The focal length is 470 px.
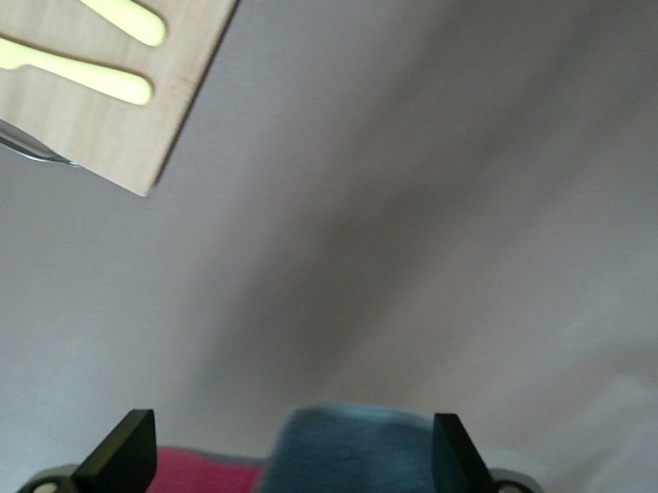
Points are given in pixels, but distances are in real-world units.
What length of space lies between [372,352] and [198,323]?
19.2cm

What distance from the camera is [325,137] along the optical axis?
39.6 centimetres

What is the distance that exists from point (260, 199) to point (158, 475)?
0.961 ft

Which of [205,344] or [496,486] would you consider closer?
[496,486]

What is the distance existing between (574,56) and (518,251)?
17.4 cm

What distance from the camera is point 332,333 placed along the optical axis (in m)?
0.51

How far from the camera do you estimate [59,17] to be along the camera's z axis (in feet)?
1.11

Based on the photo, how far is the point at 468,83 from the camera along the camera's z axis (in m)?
0.37

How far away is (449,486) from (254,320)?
0.39 metres

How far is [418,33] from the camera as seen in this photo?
13.91 inches

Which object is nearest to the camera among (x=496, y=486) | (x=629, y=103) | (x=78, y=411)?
(x=496, y=486)

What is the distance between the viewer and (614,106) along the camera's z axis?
1.230ft

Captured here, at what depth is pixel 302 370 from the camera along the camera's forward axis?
53.7cm

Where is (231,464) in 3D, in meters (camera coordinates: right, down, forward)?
(-0.035, 0.078, 0.168)

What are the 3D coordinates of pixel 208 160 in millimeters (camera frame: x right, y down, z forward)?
(-105, -75, 410)

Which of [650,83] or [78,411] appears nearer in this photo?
[650,83]

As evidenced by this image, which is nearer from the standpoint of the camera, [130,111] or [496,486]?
[496,486]

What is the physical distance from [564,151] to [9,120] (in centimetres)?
45.9

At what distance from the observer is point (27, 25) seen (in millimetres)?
342

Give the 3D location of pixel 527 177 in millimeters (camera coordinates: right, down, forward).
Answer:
(172, -60, 408)

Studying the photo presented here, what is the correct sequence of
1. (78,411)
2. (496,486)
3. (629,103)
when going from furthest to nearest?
(78,411) > (629,103) > (496,486)

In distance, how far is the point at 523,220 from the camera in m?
0.43

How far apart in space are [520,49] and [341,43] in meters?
0.14
